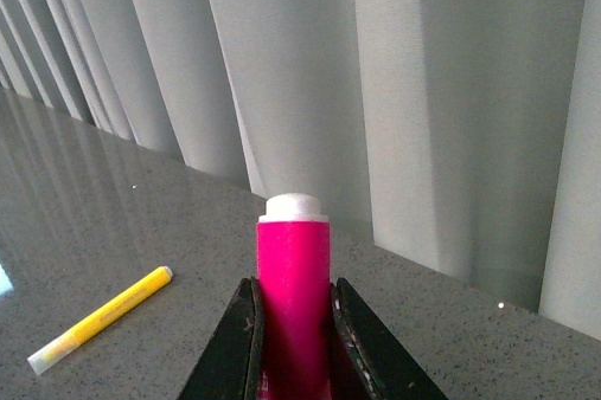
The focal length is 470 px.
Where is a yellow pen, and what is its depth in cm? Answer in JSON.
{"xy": [132, 296], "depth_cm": 40.8}
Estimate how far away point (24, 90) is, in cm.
123.6
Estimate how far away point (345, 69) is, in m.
0.428
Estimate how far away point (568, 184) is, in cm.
27.7
